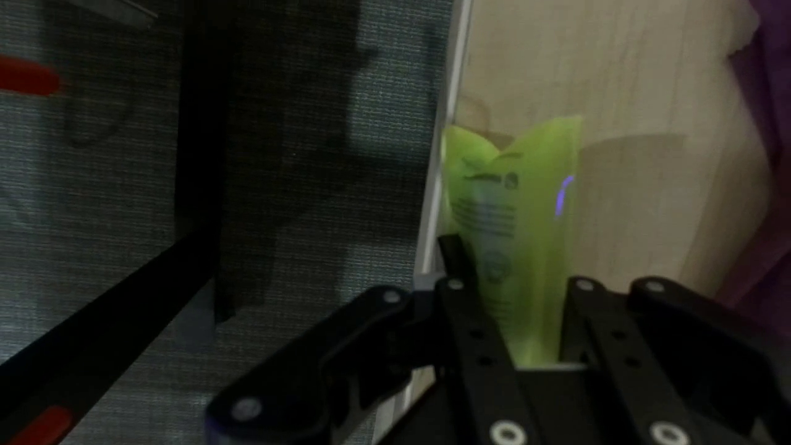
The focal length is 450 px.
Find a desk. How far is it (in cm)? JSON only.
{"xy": [618, 73], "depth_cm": 16.7}
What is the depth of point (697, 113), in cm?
17.2
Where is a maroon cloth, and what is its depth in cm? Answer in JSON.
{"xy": [770, 279], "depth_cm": 17.0}
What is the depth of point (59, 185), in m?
0.91
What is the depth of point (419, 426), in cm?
8.2
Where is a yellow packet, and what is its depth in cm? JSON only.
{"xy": [522, 235], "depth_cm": 13.0}
